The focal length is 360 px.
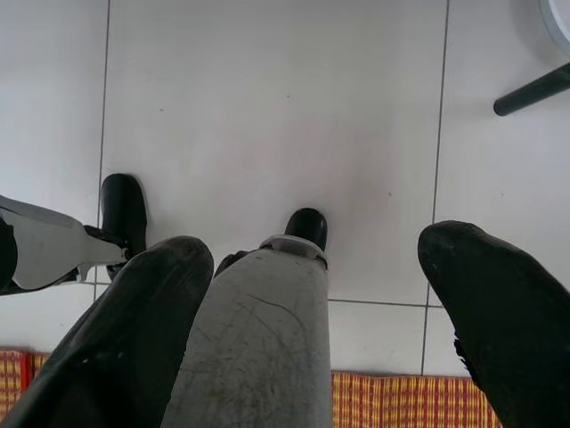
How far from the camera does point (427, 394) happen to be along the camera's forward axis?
0.586m

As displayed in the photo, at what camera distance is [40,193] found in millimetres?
619

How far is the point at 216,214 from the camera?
610 mm

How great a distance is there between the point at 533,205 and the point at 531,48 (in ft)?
0.792

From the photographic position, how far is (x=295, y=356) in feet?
0.388

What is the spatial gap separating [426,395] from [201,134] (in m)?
0.567

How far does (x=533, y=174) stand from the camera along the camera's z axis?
1.841 ft

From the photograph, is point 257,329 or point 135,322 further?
point 257,329

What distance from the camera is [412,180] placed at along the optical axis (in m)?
0.579

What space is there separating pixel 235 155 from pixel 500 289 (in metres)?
0.556

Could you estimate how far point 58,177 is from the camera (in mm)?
619

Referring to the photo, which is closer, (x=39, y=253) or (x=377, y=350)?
(x=39, y=253)

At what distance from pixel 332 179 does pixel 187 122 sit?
0.261 metres

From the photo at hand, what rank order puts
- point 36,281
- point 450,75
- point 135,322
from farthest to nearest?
1. point 450,75
2. point 36,281
3. point 135,322

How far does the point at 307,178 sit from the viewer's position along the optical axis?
1.944 ft

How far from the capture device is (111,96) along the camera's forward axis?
2.014 feet

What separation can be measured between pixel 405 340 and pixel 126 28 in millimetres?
692

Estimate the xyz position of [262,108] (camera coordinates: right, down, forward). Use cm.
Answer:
(-3.8, -16.7, 59.4)

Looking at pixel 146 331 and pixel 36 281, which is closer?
pixel 146 331

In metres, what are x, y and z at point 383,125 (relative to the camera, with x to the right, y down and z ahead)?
(0.158, -0.136, 0.579)

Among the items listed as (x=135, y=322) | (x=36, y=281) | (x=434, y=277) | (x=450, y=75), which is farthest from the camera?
(x=450, y=75)

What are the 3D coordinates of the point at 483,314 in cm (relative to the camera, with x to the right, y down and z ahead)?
(4.1, 2.2, 7.4)

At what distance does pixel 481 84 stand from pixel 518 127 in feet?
0.290
